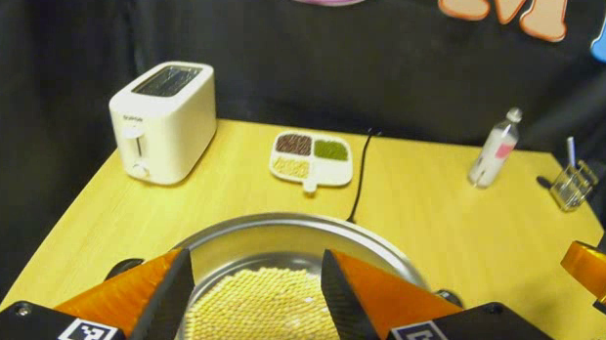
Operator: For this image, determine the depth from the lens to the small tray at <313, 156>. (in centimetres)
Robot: About 58.2 cm.
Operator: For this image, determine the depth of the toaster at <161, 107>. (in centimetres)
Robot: About 44.2 cm.
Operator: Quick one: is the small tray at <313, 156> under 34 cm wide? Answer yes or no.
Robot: Yes.
